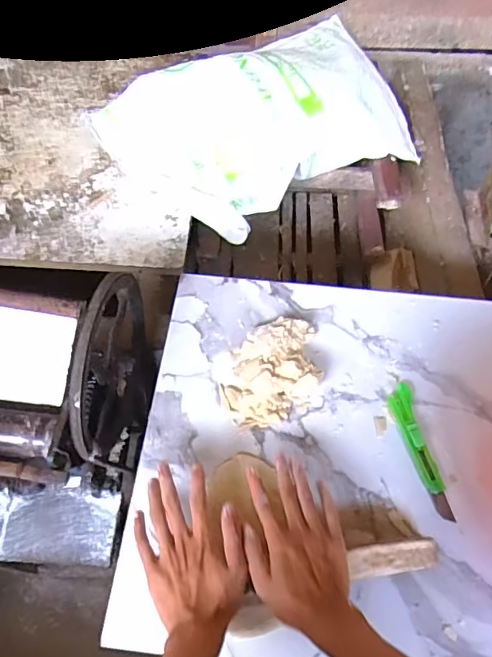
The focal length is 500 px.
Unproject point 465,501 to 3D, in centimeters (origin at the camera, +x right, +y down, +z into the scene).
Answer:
(26.6, 21.0, 60.2)

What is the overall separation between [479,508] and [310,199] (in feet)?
3.293

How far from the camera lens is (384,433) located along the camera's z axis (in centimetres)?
65.0

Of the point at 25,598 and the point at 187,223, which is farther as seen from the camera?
the point at 25,598

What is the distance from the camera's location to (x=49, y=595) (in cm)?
126.9

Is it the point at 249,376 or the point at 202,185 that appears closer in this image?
the point at 249,376

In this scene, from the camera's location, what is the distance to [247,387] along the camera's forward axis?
0.668 m

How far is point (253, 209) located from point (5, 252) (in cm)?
54.3

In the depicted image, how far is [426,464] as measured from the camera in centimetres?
62.1

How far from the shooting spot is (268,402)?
2.130ft

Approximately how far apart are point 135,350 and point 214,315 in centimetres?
16.7

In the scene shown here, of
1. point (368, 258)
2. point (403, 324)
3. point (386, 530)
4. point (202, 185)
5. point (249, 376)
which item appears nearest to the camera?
point (386, 530)

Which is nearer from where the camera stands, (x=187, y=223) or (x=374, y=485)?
(x=374, y=485)

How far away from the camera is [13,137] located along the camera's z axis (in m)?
1.247

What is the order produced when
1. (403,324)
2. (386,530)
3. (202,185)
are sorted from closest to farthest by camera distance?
(386,530) → (403,324) → (202,185)

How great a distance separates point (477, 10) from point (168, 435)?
154.1cm

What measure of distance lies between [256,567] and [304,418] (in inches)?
8.04

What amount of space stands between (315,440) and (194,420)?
0.161m

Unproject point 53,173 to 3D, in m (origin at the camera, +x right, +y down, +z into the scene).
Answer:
(-0.462, -0.370, 1.187)

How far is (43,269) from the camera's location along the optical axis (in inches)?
41.72

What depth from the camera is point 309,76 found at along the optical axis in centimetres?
110.2

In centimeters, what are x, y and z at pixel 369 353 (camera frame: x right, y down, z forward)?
(17.7, 3.6, 71.0)

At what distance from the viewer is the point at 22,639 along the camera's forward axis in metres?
1.239
